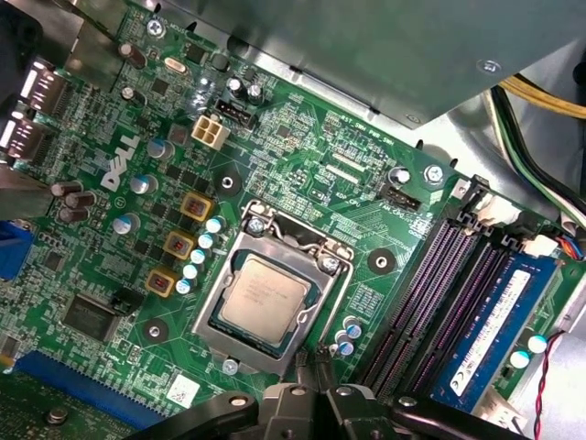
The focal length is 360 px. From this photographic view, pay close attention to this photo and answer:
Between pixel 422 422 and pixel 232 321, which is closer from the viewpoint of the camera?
pixel 422 422

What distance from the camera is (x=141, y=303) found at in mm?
162

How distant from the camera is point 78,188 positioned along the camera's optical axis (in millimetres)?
156

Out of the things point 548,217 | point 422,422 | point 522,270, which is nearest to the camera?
point 422,422

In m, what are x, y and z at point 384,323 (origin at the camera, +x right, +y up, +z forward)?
(0.040, -0.043, 0.157)

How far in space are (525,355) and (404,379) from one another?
51 millimetres

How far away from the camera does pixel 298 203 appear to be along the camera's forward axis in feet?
0.515

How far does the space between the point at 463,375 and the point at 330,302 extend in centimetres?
5.9

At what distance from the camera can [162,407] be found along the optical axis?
0.544 ft

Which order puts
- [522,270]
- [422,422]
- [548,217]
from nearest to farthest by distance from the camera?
[422,422] < [522,270] < [548,217]

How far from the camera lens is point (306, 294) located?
0.508ft

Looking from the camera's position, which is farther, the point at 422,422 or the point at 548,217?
the point at 548,217

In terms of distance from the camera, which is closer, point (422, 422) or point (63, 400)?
point (422, 422)

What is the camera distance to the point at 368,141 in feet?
0.507

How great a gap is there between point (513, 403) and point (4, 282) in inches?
9.42

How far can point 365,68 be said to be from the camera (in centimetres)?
12.4

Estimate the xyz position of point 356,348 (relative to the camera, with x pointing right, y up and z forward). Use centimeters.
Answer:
(2.8, -5.5, 16.1)

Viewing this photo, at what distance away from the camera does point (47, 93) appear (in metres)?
0.150

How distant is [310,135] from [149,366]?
4.98 inches

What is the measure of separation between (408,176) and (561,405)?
13.3 centimetres

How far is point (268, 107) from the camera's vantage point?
154mm

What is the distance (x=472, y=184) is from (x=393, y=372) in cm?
8.7

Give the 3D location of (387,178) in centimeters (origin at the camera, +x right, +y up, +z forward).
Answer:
(4.0, 2.0, 15.5)
